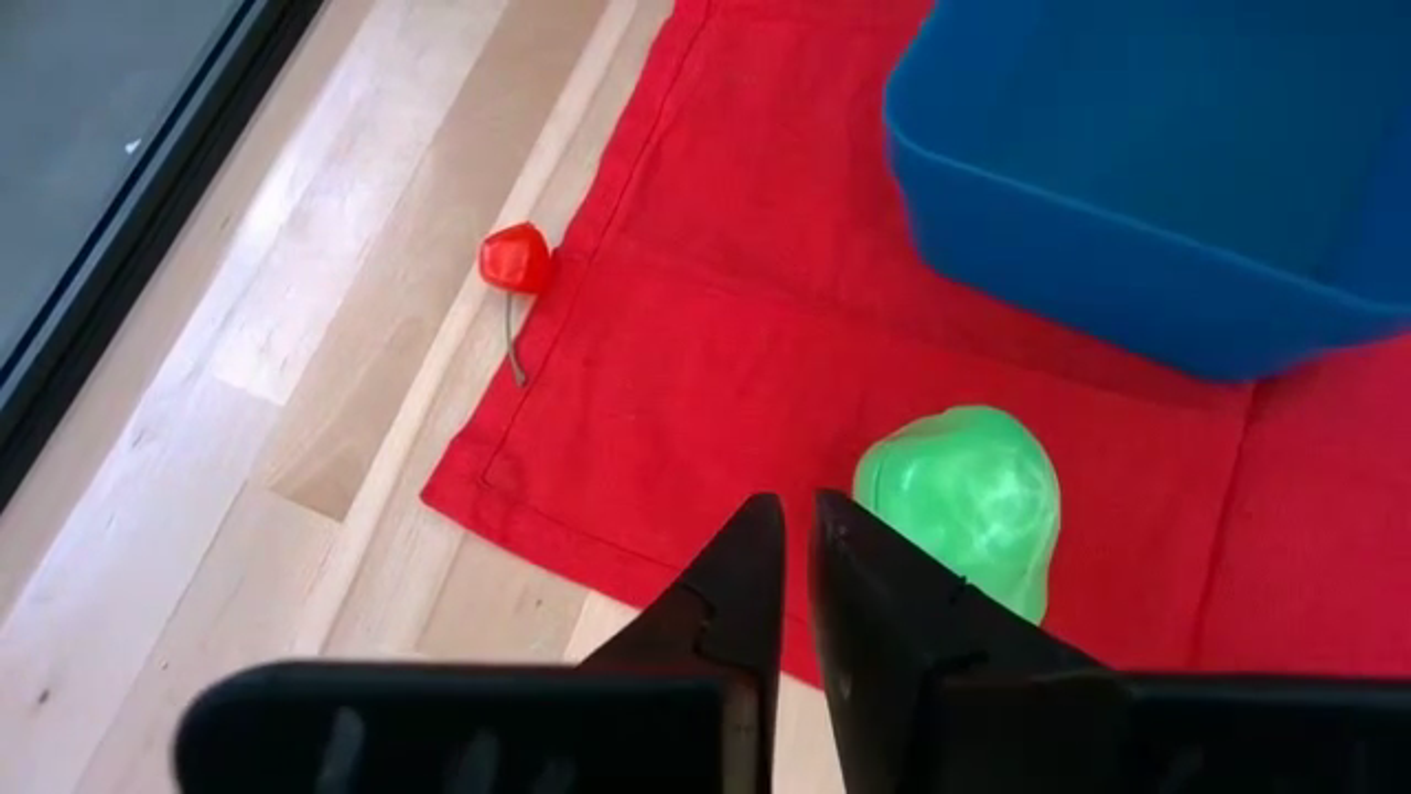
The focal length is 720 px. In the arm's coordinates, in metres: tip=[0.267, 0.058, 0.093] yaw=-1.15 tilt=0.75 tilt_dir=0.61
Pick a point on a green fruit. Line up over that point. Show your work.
Green fruit: at (964, 497)
Where the gripper would land: (811, 603)
Offset right in the picture ≈ 0.038 m
Offset up in the picture ≈ 0.018 m
Picture right, in the arm's axes = (cos(yaw), sin(yaw)) = (cos(-1.15), sin(-1.15)) = (0.408, -0.913)
Picture up, in the arm's axes = (-sin(yaw), cos(yaw)) = (0.913, 0.408)
Move = offset right × picture right + offset up × picture up = 0.038 × (0.408, -0.913) + 0.018 × (0.913, 0.408) = (0.032, -0.027) m
New position = tip + move = (0.267, 0.058) + (0.032, -0.027) = (0.299, 0.031) m
Length of the move = √(0.032² + (-0.027)²) = 0.042 m
Already lined up (within 0.02 m)? 0.042 ≥ 0.02, so no
